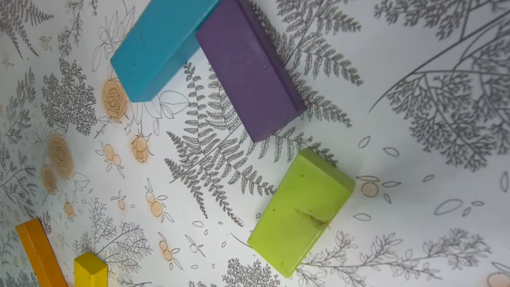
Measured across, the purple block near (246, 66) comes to 30 millimetres.
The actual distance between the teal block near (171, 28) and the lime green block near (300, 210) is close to 112 millimetres.
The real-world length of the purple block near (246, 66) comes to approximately 61 millimetres.
